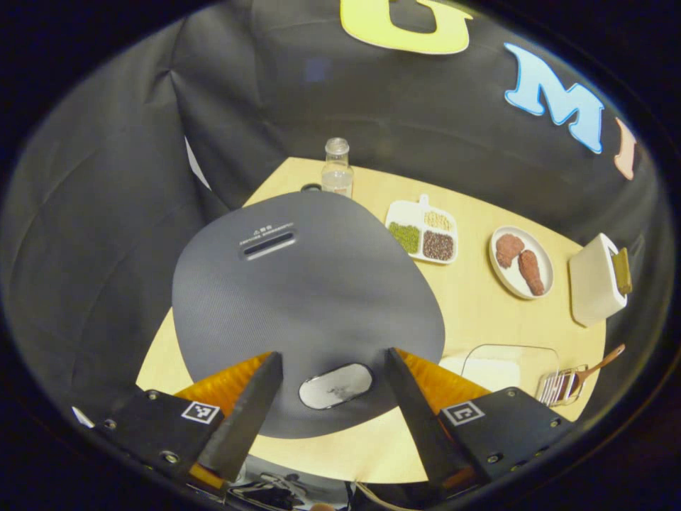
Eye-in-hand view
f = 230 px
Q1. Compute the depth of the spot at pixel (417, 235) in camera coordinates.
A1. 50.9 cm

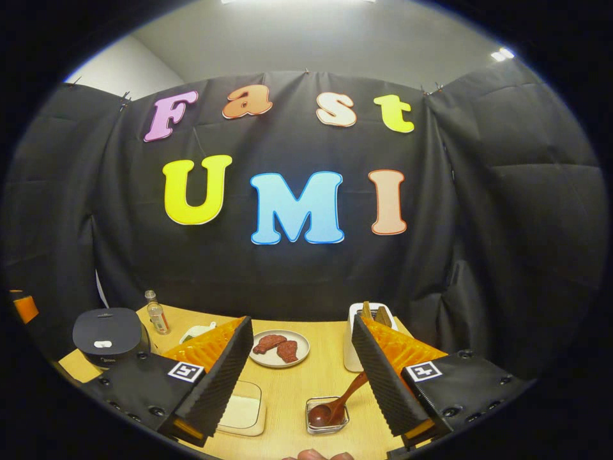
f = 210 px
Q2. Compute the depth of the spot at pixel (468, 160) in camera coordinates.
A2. 65.2 cm

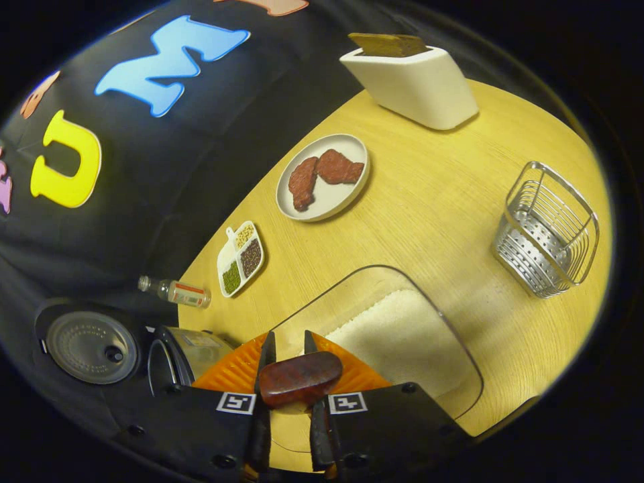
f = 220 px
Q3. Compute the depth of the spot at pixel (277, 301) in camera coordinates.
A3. 35.2 cm

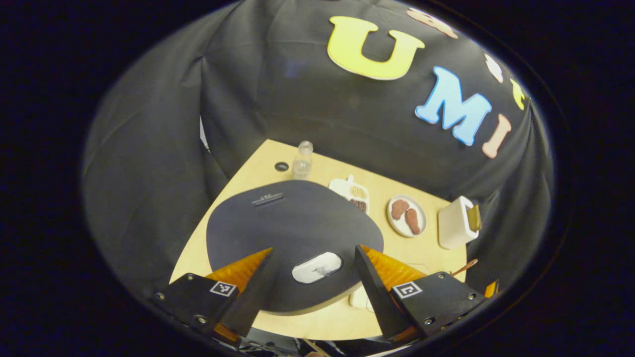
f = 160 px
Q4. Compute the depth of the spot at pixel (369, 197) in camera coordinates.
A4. 63.7 cm

